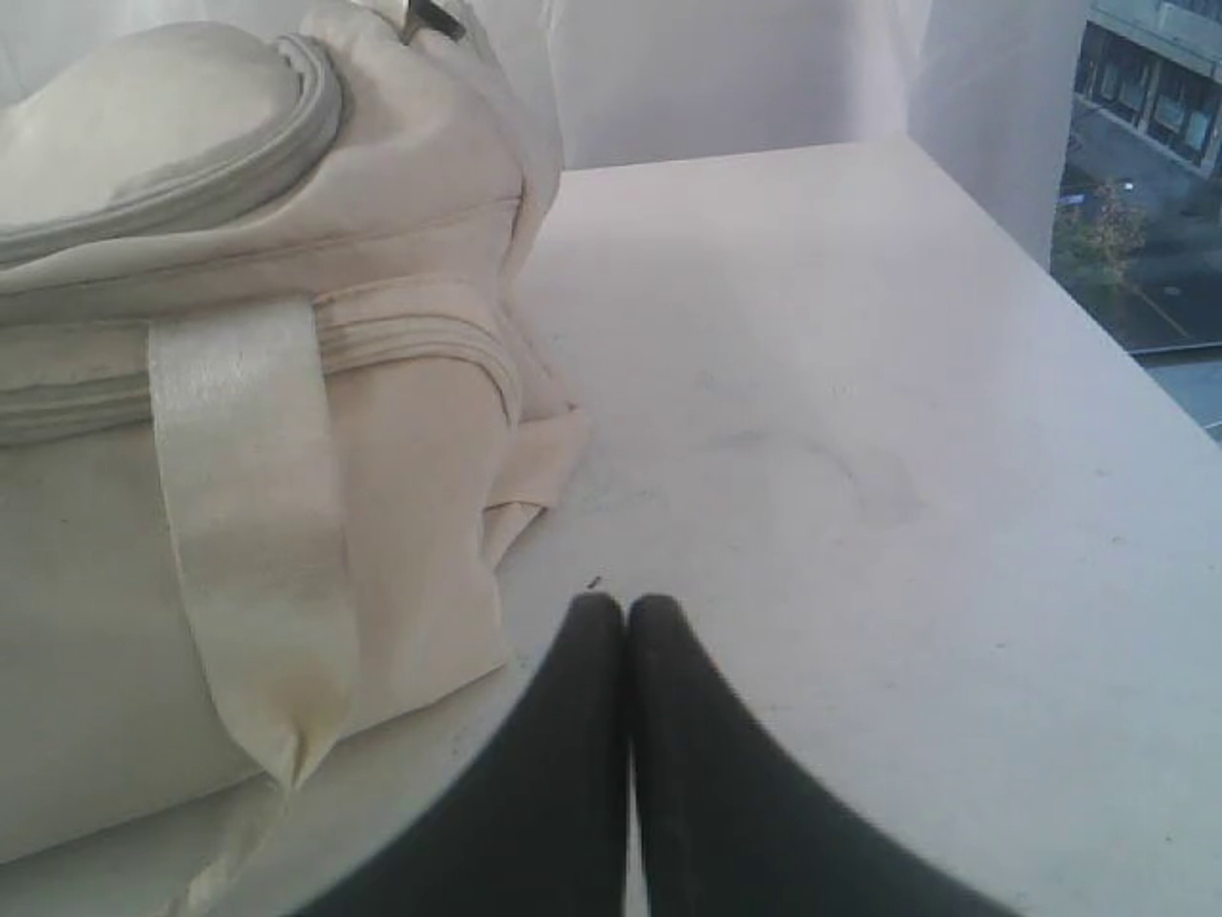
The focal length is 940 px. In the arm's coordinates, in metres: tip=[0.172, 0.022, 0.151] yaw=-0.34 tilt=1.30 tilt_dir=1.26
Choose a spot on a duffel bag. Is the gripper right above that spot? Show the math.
Duffel bag: at (251, 287)
Going straight down, the gripper lands: below the picture
Gap right in the picture: about -0.095 m
Gap up in the picture: about 0.142 m
Picture right, in the arm's axes = (cos(yaw), sin(yaw)) = (cos(-0.34), sin(-0.34)) = (0.943, -0.333)
Picture up, in the arm's axes = (-sin(yaw), cos(yaw)) = (0.333, 0.943)
Move = gap right * picture right + gap up * picture up = -0.095 * (0.943, -0.333) + 0.142 * (0.333, 0.943) = (-0.042, 0.166) m
Target = tip + move = (0.172, 0.022) + (-0.042, 0.166) = (0.130, 0.188) m
Length of the move = sqrt((-0.042)^2 + 0.166^2) = 0.171 m
Lined up (within 0.02 m)? 0.171 >= 0.02, so no
